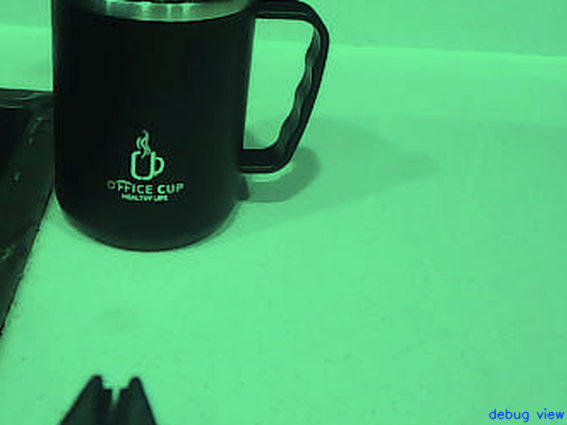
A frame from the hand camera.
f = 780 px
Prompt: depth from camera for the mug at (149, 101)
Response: The mug at (149, 101) sits about 29.1 centimeters away.

